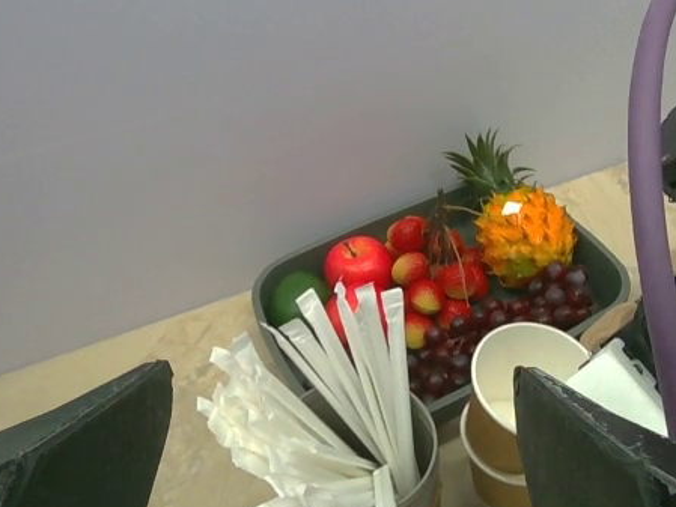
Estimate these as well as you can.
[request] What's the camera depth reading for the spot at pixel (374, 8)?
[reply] Roughly 56.7 centimetres.
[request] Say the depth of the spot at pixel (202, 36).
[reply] About 53.4 centimetres.
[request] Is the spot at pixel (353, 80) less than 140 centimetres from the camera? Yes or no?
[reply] yes
